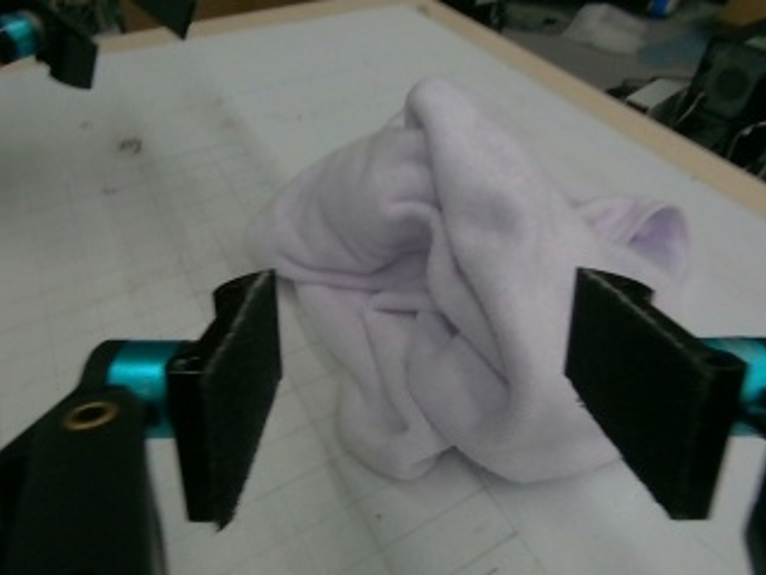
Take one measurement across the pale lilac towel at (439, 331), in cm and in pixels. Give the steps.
Physical size ≈ 13.4 cm
Endpoints: (367, 461), (532, 164)
Size in the image = sqrt((532 - 367)^2 + (461 - 164)^2) = 340 px
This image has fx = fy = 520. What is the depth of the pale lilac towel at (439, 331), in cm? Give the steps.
Depth = focal length * physical size / size in the image = 520 * 13.4 / 340 = 20.5 cm
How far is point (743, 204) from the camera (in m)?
0.355
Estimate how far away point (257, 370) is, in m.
0.089
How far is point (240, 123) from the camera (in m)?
0.400
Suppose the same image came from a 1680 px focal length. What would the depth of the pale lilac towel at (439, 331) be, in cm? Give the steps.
Depth = focal length * physical size / size in the image = 1680 * 13.4 / 340 = 66.2 cm
